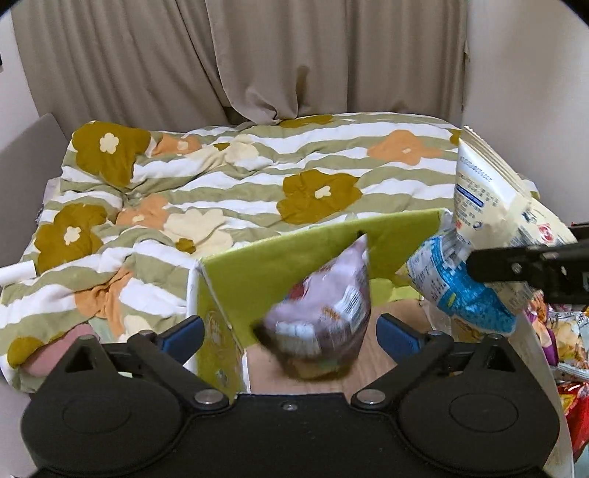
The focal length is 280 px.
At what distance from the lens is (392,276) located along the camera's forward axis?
0.287 meters

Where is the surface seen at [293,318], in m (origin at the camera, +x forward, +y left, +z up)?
(0.191, -0.002, -0.044)

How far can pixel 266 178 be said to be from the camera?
79.9 centimetres

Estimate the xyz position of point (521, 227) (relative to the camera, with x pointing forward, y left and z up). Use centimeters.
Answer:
(10.1, -11.7, 1.5)

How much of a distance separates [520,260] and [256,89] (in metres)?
1.186

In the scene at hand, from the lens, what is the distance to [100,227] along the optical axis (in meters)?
0.648

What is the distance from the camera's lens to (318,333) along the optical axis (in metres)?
0.191

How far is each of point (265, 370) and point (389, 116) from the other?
3.777 ft

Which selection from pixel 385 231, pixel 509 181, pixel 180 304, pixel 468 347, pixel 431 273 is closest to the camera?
pixel 468 347

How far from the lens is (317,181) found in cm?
76.9

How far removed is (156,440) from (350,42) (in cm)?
136.0

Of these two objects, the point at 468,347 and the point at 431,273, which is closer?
the point at 468,347

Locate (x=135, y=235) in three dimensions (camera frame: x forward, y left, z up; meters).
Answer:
(0.614, 0.392, 0.052)

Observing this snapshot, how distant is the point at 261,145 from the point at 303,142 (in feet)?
0.491

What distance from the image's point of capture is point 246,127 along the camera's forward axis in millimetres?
1017

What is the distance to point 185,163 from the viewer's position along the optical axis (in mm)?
820

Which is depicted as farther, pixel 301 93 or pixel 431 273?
pixel 301 93

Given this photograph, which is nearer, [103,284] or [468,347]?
[468,347]

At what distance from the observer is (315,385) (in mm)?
249

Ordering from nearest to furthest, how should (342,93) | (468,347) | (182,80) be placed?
(468,347), (182,80), (342,93)

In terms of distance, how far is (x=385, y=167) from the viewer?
30.60 inches

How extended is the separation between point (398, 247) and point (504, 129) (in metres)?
1.207

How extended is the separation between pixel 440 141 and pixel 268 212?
0.747m
